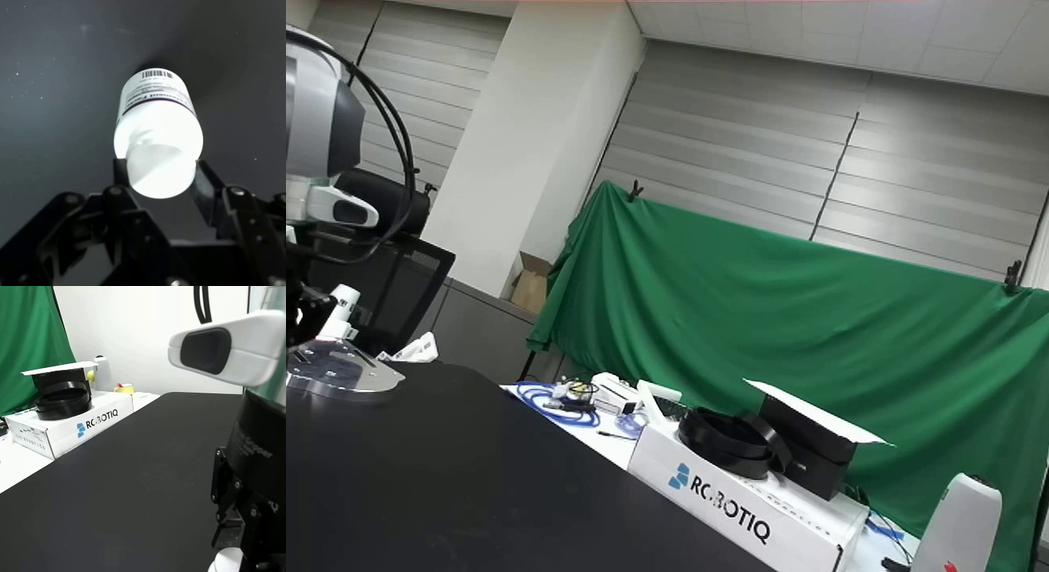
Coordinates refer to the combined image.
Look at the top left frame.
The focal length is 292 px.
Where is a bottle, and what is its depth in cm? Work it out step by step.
Location: (157, 127)
Edge pixels: (115, 127), (203, 140)
Apparent size = √((203 - 115)² + (140 - 127)²) = 89 px
True size ≈ 5.2 cm
Depth = focal length × true size / apparent size = 292 × 5.2 / 89 = 17.1 cm
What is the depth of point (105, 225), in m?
0.120
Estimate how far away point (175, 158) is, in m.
0.157
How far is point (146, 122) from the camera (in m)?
0.166
